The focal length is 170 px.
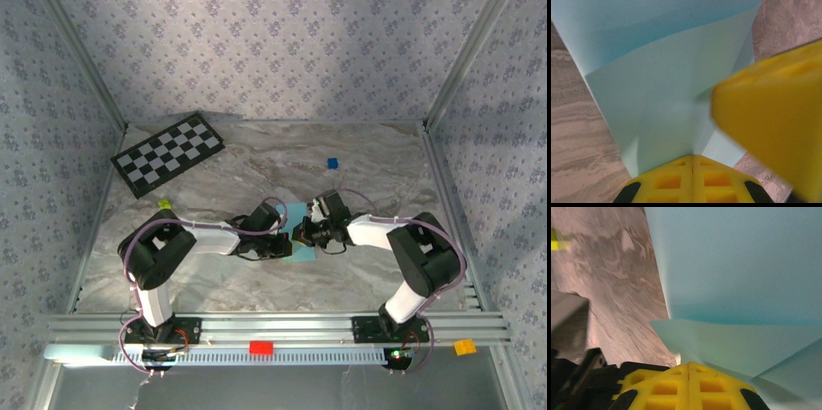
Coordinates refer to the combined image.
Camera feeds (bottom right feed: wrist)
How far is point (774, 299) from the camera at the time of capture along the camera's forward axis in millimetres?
70

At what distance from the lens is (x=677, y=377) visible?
74mm

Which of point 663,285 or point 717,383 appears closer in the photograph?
point 717,383

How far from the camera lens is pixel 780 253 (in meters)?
0.064

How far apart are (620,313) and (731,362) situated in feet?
0.496

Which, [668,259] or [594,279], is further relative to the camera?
[594,279]

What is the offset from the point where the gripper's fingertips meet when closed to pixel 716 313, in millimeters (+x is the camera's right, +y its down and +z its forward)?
(16, -33, 1)

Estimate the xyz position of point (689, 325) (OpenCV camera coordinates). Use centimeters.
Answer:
(0.2, 1.2, 11.8)

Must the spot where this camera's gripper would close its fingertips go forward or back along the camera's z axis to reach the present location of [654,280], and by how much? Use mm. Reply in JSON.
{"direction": "forward", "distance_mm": 36}

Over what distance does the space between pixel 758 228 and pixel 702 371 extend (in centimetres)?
6.9

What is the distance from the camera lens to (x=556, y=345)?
0.257ft

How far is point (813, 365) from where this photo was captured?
6.7 centimetres

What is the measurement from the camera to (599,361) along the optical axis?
0.144 meters

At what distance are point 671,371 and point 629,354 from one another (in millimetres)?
157

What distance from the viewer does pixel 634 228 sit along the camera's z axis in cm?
13.0

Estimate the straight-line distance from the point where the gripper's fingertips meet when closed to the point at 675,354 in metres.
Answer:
0.045

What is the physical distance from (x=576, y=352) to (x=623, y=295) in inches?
3.38

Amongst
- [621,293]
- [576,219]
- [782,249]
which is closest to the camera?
[782,249]

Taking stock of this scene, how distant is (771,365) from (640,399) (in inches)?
2.45

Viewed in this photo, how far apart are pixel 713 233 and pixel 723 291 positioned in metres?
0.030

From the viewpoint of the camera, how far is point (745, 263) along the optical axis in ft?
0.246

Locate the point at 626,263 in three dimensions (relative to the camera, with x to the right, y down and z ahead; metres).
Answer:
(-0.057, -0.043, 0.155)

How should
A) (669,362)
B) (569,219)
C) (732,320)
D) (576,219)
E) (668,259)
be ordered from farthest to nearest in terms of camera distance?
(569,219) > (576,219) > (669,362) > (668,259) > (732,320)

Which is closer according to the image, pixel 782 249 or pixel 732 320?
pixel 782 249

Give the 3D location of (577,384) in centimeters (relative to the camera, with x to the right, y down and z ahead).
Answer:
(-7.7, 5.3, 11.4)

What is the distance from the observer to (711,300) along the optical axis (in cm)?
9.5

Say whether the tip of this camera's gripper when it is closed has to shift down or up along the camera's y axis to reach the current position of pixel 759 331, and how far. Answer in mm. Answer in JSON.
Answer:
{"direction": "up", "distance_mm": 24}
